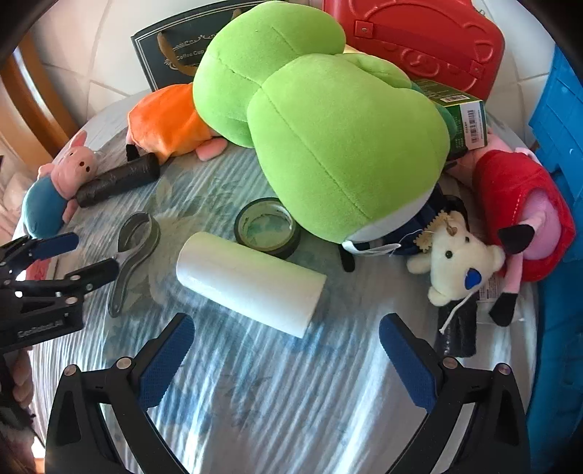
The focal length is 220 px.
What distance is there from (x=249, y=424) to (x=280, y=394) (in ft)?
0.119

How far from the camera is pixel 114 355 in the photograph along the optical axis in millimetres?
150

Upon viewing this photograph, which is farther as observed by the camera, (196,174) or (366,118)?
(196,174)

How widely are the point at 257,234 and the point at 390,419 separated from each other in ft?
0.616

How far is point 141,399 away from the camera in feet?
0.173

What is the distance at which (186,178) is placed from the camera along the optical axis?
229mm

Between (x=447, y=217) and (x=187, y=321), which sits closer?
(x=187, y=321)

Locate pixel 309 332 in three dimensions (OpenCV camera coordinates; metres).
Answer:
(0.017, 0.061, 0.156)

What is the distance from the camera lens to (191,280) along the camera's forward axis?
14.1cm

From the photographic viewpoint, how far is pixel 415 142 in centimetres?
9.0

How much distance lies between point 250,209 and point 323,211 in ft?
0.293

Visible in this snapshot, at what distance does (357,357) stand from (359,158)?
0.435 feet

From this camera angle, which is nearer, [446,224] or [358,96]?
[358,96]

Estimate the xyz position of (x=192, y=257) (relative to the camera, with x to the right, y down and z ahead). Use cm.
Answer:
(-6.4, 0.6, 14.2)

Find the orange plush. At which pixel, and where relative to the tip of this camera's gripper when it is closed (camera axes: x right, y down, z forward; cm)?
(167, 120), offset (-13.2, -17.8, 6.3)

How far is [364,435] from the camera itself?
117 mm

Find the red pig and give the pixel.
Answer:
(524, 215)

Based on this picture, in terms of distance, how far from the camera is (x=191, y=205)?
212 millimetres

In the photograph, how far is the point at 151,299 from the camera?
0.566 feet
